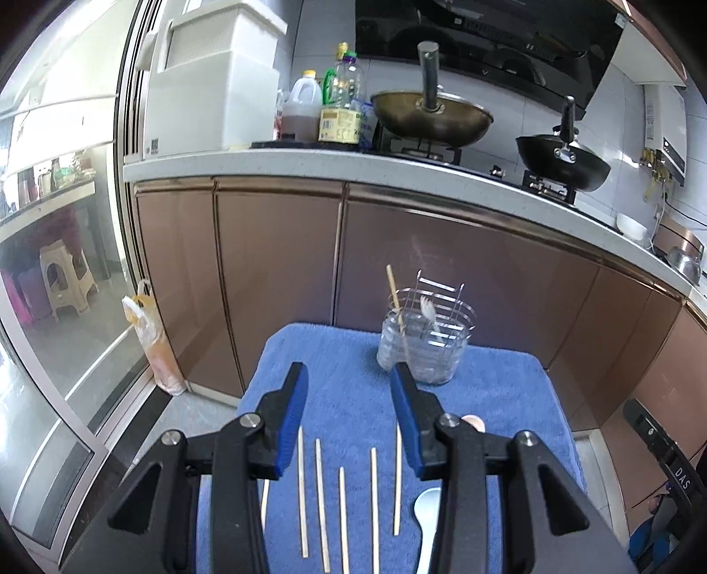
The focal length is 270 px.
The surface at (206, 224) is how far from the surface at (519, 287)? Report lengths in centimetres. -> 63.9
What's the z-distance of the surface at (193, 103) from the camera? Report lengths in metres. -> 0.354
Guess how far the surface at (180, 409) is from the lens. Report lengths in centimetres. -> 77.9
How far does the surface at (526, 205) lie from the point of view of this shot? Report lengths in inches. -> 14.5
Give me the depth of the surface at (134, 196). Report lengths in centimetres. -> 46.9
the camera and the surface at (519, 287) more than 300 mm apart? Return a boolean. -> true
